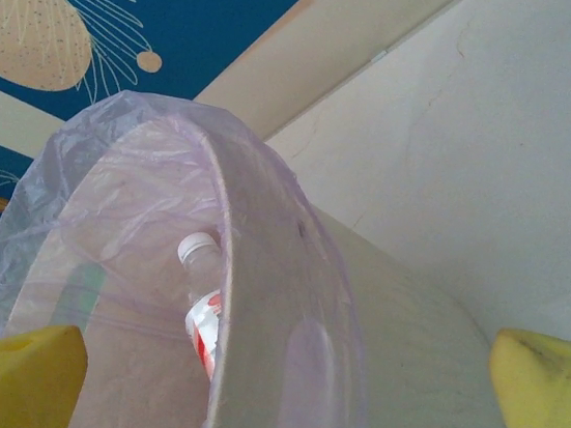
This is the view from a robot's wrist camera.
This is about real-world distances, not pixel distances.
[INFO] est. distance point (388, 66) to point (564, 276): 0.339 m.
[INFO] est. distance point (456, 274) to point (253, 20): 0.399 m.
[INFO] est. distance point (481, 118) to point (549, 281): 0.178 m.
[INFO] measured depth of point (564, 276): 0.322 m.
[INFO] point (388, 66) depth (from camera): 0.540 m.
[INFO] point (481, 118) depth estimate: 0.418 m.
[INFO] point (562, 298) distance from lens: 0.318 m.
[INFO] point (549, 281) z-depth: 0.328 m.
